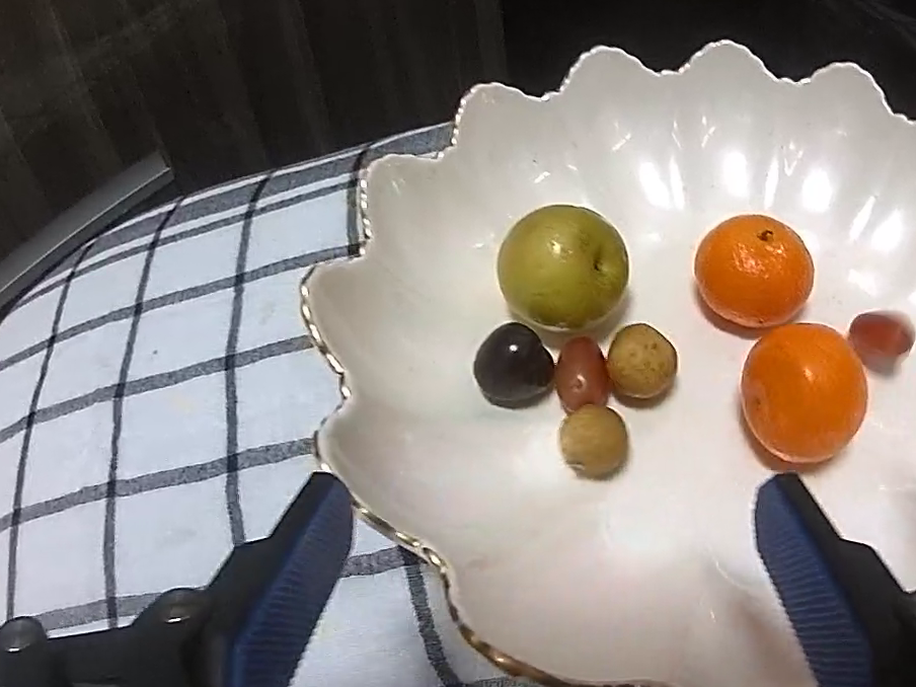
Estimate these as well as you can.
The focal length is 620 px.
Query: Horizontal direction for moving the mandarin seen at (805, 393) to the green fruit seen at (562, 260)? (left/right)
Result: left
Query: left or right: which way does the mandarin go to reach the white scalloped bowl seen at (630, 581)?
Result: left
Query: On the screen, to get to the green fruit seen at (562, 260), which vertical direction does the mandarin need to take?
Result: up
Query: Is the green fruit seen at (562, 260) less broad than 30 millimetres? True or false?
Result: false
Query: Given the mandarin, is the white scalloped bowl seen at (630, 581) down or up from it in the picture?
Result: down
